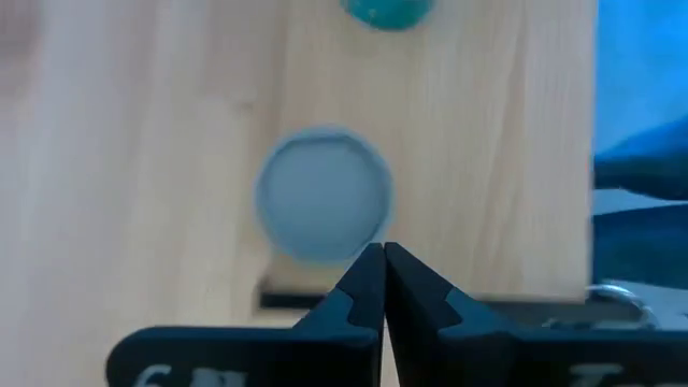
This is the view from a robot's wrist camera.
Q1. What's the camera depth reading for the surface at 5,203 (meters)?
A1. 0.295

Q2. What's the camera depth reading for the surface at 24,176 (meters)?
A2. 0.299

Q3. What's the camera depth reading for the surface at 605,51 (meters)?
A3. 1.366

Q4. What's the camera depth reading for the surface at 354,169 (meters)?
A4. 0.170

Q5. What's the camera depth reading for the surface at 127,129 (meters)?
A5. 0.315

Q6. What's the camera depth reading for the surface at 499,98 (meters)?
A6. 0.212

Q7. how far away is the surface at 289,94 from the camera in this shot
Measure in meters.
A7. 0.192

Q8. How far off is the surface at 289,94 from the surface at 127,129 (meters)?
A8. 0.209

